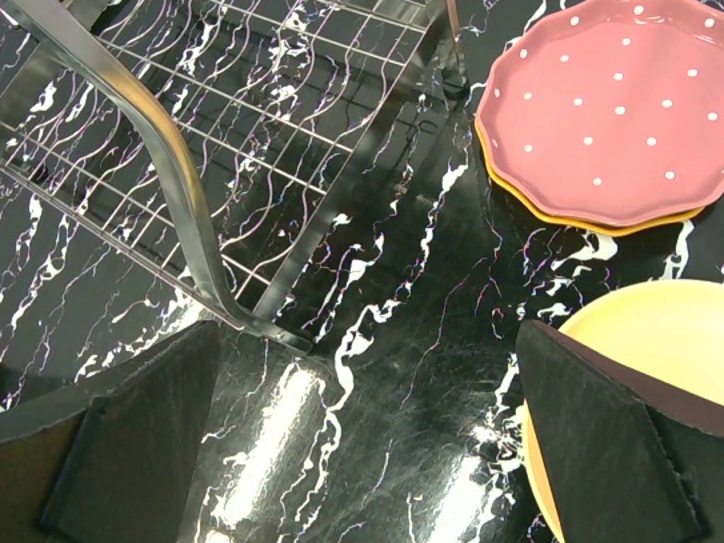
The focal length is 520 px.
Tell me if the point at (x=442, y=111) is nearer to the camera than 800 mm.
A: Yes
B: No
A: Yes

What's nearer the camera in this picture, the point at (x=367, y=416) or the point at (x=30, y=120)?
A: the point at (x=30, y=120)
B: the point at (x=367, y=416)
B: the point at (x=367, y=416)

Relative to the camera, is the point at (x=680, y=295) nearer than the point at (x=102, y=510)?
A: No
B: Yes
A: No

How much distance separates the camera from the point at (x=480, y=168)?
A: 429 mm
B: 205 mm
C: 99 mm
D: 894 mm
A: 429 mm

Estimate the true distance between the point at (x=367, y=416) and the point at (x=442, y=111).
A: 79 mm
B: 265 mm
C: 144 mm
B: 265 mm

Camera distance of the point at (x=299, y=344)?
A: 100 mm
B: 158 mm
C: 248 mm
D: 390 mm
D: 390 mm

